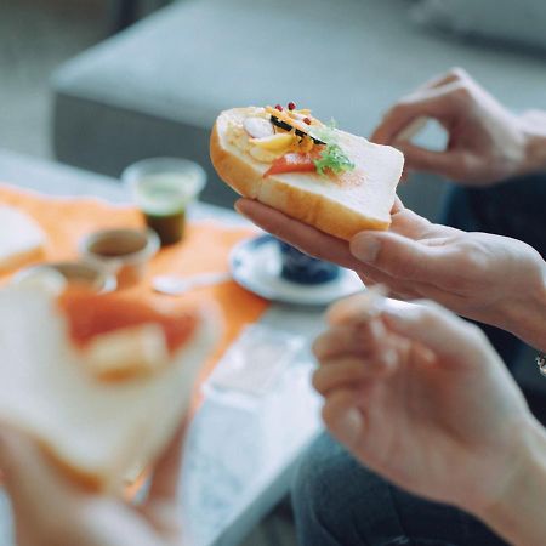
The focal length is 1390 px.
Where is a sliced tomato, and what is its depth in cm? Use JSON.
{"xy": [293, 164], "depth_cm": 95.0}
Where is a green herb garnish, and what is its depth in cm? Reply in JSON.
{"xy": [331, 152], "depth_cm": 93.2}
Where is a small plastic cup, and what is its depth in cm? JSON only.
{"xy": [165, 193], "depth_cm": 144.8}
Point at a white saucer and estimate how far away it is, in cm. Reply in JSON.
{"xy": [276, 288], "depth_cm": 135.0}
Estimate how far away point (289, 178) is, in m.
0.951
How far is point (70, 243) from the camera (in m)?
1.420
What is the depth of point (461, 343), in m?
0.762
